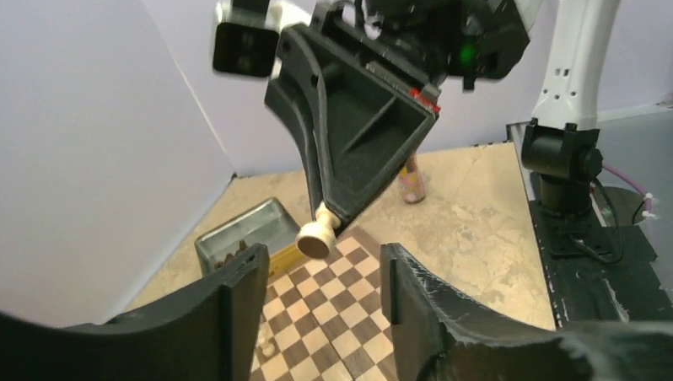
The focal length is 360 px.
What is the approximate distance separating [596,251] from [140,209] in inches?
31.86

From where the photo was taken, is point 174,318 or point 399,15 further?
point 399,15

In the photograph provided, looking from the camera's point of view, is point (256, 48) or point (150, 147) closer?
point (256, 48)

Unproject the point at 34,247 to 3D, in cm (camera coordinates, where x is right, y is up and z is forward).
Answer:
(-48.1, -9.1, 58.7)

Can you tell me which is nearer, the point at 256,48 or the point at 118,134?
the point at 256,48

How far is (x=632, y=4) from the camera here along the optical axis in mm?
594

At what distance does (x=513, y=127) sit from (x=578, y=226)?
1.110 feet

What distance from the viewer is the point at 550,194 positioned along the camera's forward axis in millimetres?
503

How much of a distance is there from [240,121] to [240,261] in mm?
894

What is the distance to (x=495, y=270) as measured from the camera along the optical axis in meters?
0.488

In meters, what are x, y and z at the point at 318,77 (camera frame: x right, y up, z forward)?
(-0.009, 0.059, 0.190)

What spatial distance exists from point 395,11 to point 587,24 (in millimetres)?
291

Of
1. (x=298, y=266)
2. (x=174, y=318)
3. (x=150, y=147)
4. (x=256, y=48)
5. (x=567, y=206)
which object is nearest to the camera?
(x=174, y=318)

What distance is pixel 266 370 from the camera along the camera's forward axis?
1.460 feet

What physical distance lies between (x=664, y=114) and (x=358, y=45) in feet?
2.396

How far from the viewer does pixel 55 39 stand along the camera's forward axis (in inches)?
25.46

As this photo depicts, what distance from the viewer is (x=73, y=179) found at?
0.653 meters

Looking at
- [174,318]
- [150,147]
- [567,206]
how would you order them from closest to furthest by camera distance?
[174,318] → [567,206] → [150,147]

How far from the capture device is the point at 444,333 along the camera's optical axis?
0.215 ft

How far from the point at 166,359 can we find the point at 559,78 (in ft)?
1.628

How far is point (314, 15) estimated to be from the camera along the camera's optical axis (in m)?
0.211

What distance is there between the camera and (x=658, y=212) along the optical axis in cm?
46.8

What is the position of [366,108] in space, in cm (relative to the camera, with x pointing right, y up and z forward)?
(1.6, 4.4, 19.5)
